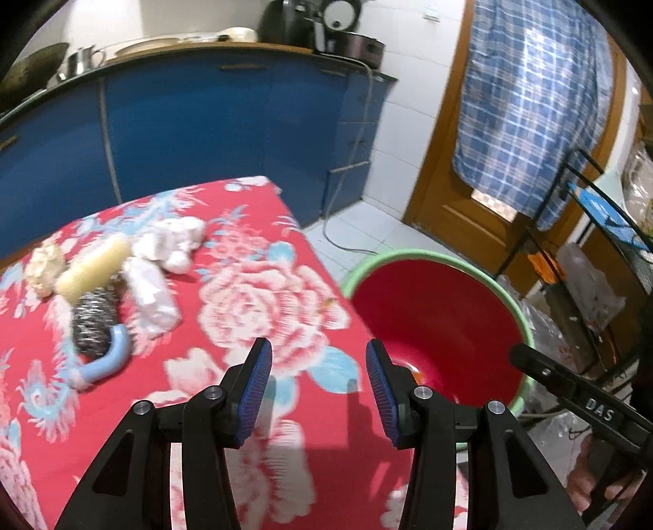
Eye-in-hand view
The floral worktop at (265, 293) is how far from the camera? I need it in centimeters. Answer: 20.8 cm
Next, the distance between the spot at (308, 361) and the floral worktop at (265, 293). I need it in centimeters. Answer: 7.0 cm
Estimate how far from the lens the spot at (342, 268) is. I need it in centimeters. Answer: 106.4 cm
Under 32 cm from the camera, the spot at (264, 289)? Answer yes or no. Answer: yes
